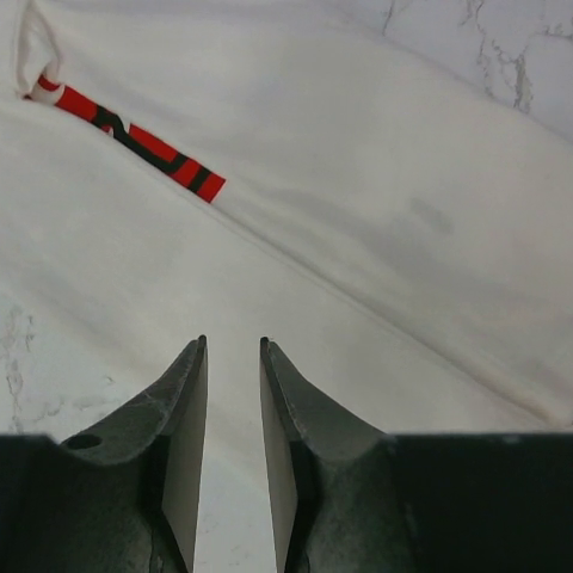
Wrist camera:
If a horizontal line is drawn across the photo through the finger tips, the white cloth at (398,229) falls above it.
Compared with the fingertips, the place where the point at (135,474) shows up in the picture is lower.
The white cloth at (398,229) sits 15.1 cm from the gripper's fingertips.
